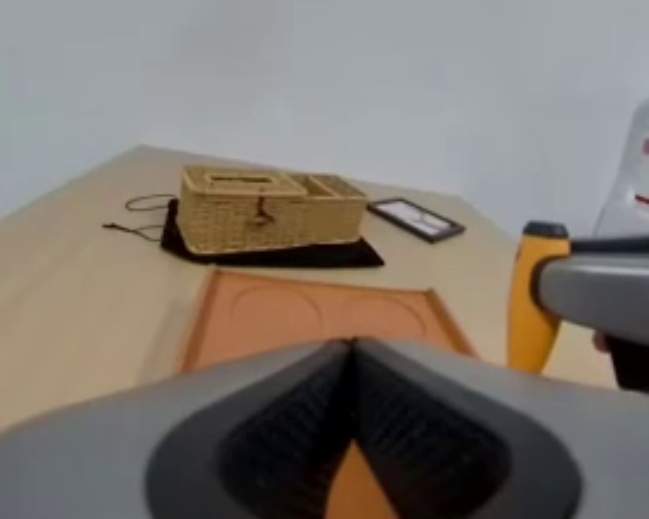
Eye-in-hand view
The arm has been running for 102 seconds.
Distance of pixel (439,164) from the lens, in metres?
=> Approx. 1.036 m.
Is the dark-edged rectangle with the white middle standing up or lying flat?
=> Lying flat
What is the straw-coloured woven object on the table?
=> A wicker basket
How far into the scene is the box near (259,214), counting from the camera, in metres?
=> Approx. 0.512 m.
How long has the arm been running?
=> 102 seconds
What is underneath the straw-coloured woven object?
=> A black cloth bag with cords
